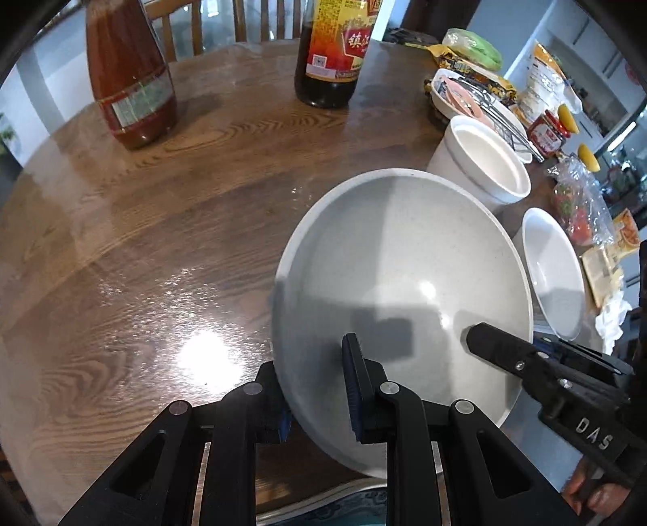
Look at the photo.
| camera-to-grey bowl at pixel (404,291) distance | 14.8 centimetres |
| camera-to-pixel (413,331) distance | 14.4 centimetres |
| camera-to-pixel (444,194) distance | 11.9 centimetres |
